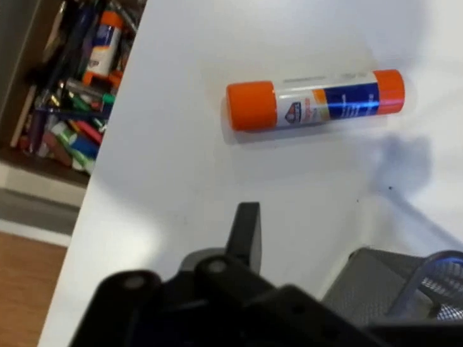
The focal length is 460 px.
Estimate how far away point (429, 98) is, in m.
0.311
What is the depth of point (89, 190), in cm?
27.2
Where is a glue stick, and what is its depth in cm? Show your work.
Pixel: (287, 103)
Endpoints: (227, 108), (404, 92)
Span in the image = √((404 − 227)² + (108 − 92)²) = 178 px
Real span ≈ 10.6 cm
Depth = focal length × real span / span in the image = 460 × 10.6 / 178 = 27.4 cm
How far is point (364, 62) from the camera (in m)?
0.302
